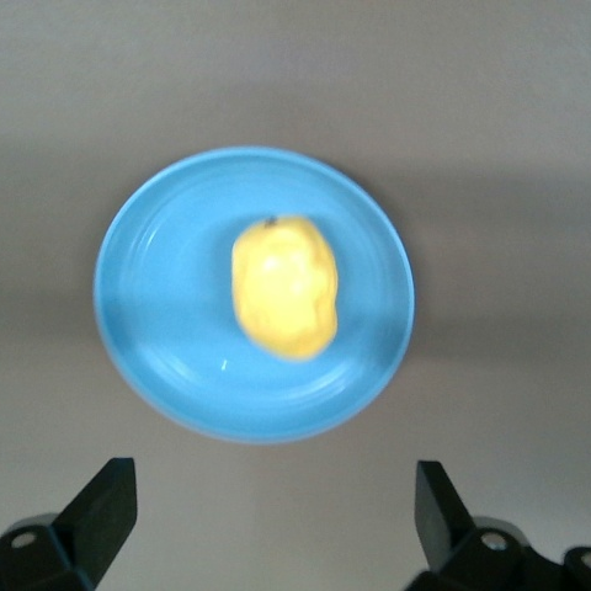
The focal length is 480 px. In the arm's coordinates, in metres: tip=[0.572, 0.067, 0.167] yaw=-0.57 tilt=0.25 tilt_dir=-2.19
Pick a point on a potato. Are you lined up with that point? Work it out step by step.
Potato: at (286, 287)
Going straight down, the gripper lands at: (293, 327)
Gap right in the image ~ -0.002 m
Gap up in the image ~ 0.026 m
Image right, in the arm's axes = (cos(yaw), sin(yaw)) = (cos(-0.57), sin(-0.57)) = (0.842, -0.540)
Image up, in the arm's axes = (-sin(yaw), cos(yaw)) = (0.540, 0.842)
Move = gap right * image right + gap up * image up = -0.002 * (0.842, -0.540) + 0.026 * (0.540, 0.842) = (0.012, 0.023) m
New position = tip + move = (0.572, 0.067) + (0.012, 0.023) = (0.584, 0.090) m
Length of the move = sqrt(0.012**2 + 0.023**2) = 0.026 m
Lined up (within 0.02 m)? 0.026 >= 0.02, so no
